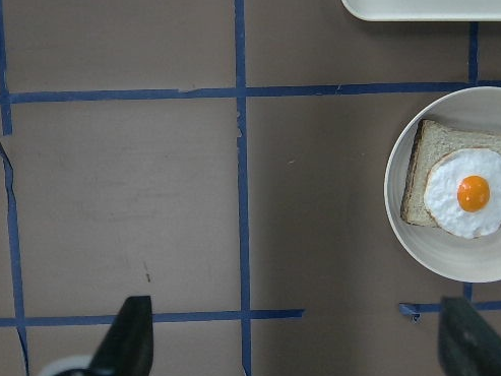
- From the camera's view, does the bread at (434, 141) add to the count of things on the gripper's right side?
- Yes.
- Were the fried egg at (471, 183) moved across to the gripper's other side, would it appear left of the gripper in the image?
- Yes.
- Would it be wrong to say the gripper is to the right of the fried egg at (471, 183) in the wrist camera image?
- Yes.
